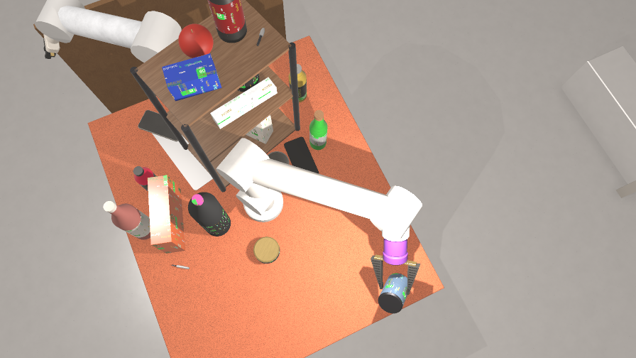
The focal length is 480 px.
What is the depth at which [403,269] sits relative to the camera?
1.584 meters

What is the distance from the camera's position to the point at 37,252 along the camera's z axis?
97.77 inches

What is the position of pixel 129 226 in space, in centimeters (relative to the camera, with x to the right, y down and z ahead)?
(-56.2, 14.3, 143.0)

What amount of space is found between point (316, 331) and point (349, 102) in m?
1.565

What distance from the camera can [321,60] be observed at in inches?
71.61

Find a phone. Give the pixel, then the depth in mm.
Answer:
[300,155], 1693 mm

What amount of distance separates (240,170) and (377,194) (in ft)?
1.238

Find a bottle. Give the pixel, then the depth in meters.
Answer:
(209, 214), 1.379 meters

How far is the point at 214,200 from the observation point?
1.392m

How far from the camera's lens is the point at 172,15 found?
73.21 inches

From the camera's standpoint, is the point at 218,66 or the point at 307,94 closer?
the point at 218,66

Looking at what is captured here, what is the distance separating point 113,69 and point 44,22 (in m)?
0.542

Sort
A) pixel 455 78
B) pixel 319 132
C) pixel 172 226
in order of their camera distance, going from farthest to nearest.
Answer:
pixel 455 78, pixel 319 132, pixel 172 226

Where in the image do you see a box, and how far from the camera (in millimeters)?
(165, 214), 1462 millimeters

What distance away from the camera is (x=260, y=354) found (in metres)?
1.497

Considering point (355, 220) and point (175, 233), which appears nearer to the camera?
point (175, 233)

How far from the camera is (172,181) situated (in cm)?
154.9

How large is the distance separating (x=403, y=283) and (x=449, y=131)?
149.2cm

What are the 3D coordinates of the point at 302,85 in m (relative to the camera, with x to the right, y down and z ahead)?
(-0.055, -0.322, 1.652)

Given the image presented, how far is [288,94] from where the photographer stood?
1.474 m
